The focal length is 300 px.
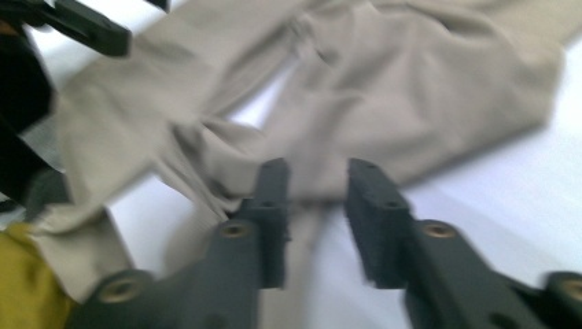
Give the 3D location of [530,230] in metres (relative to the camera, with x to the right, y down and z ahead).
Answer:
(0.097, 0.027, 0.119)

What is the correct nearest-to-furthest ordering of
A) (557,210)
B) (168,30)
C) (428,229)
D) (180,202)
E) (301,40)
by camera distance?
(428,229), (557,210), (180,202), (301,40), (168,30)

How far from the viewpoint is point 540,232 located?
0.388ft

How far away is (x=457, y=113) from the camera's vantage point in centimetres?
13.6

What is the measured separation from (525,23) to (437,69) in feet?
0.212

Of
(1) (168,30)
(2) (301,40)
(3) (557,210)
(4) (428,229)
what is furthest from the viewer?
(1) (168,30)

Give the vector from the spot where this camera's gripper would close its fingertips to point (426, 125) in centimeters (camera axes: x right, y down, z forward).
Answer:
(5.4, -2.4, 2.4)

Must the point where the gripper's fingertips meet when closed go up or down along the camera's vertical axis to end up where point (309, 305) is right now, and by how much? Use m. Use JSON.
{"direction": "down", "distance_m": 0.042}

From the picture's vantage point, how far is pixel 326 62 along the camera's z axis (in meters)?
0.187

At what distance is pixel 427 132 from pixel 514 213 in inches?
1.91

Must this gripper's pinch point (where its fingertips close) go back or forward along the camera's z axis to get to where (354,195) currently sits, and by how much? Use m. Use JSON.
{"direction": "back", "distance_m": 0.027}

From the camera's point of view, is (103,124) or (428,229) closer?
(428,229)

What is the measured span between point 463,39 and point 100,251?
0.874ft

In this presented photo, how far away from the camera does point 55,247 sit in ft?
0.674

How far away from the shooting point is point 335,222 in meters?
0.121

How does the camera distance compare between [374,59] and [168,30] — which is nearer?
[374,59]

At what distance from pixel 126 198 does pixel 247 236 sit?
5.59 inches

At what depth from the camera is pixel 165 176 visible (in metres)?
0.173

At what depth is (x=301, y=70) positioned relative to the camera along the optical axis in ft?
0.626

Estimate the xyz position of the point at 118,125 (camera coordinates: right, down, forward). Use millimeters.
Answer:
(-122, -28, 212)

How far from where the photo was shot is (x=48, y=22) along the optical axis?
0.566 feet

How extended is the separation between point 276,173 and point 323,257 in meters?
0.041

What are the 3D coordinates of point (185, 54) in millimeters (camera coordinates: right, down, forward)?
(-84, -88, 239)

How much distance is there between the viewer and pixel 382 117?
151 millimetres

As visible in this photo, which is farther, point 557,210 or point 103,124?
point 103,124

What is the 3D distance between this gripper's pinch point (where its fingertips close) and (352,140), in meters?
0.042
